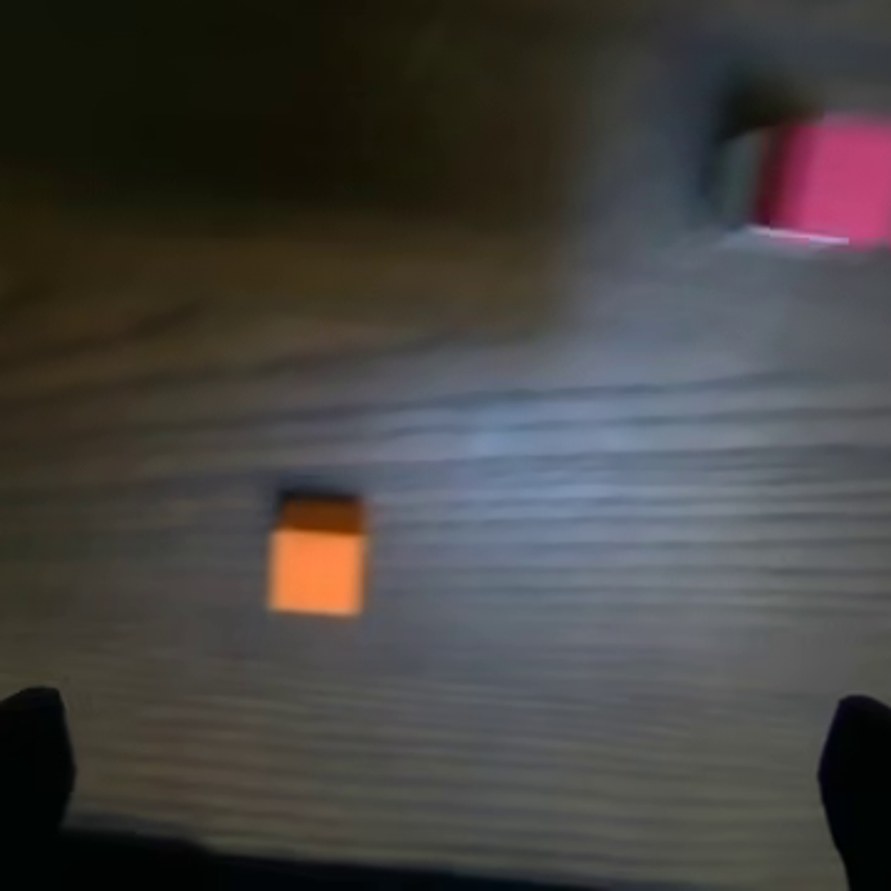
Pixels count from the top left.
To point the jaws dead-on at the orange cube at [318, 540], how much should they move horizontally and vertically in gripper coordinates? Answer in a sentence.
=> To line the gripper up with the orange cube at [318, 540] in its own frame, it should move 40 mm to the left and 57 mm down.
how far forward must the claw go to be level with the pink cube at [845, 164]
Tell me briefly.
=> About 119 mm.
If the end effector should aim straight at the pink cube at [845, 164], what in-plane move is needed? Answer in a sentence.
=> Shift 87 mm to the right and 53 mm up.
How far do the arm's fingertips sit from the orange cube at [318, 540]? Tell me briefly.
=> About 148 mm straight-line.
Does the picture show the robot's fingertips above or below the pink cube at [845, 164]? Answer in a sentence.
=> The robot's fingertips appear below the pink cube at [845, 164] in the picture.
